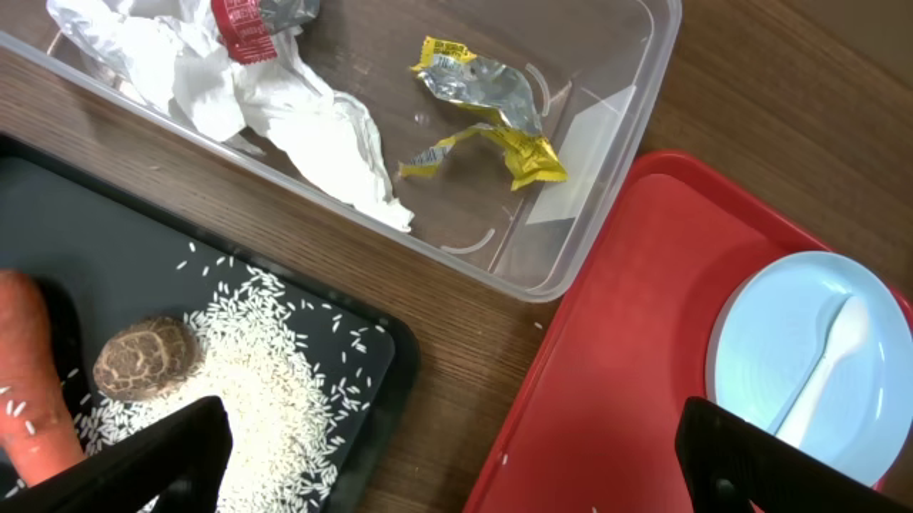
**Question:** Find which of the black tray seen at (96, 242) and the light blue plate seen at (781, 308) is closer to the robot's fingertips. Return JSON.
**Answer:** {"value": "black tray"}

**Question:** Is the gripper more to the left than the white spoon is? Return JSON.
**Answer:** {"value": true}

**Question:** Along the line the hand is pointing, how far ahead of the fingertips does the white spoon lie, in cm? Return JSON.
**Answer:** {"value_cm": 22.6}

